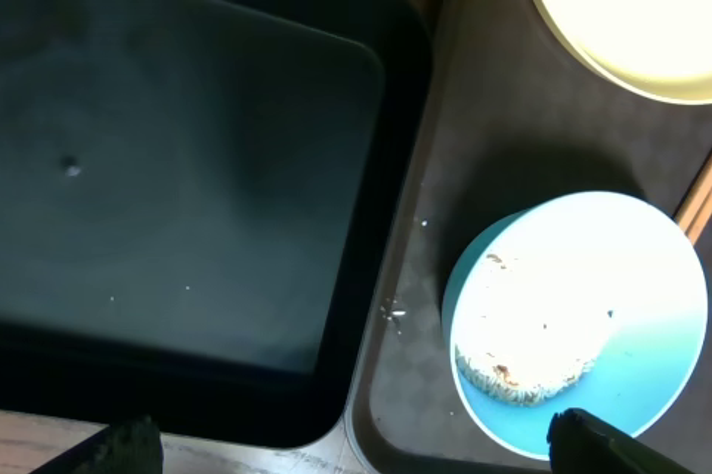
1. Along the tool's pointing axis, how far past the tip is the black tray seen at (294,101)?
15.4 centimetres.
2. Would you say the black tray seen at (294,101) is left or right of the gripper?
Left.
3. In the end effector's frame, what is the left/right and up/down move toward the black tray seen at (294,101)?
Left 2.5 centimetres, up 4.4 centimetres.
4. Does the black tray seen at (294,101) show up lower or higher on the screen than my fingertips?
Higher.
